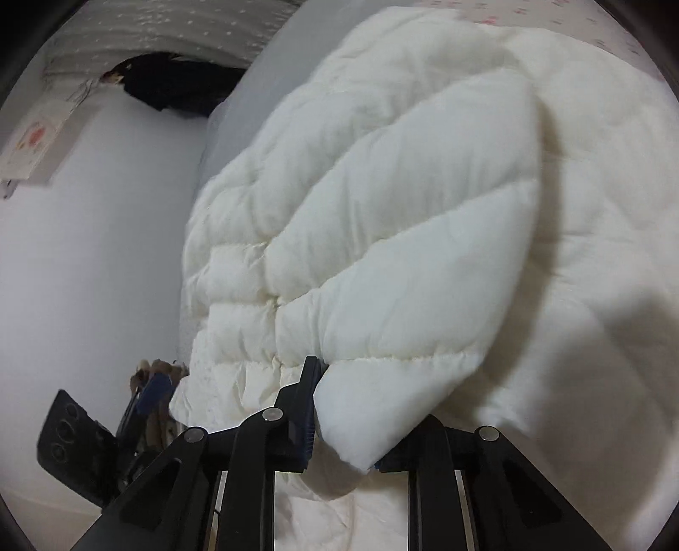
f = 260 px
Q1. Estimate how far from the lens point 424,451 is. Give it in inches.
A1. The camera is 2.5 inches from point 424,451.

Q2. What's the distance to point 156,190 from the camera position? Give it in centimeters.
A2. 138.6 centimeters or so.

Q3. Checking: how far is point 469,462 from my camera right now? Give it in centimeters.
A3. It's about 6.6 centimeters away.

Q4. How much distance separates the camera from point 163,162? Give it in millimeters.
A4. That's 1431 millimeters.

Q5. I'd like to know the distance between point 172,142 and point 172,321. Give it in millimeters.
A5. About 1430 millimeters.

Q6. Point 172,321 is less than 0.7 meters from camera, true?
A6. No

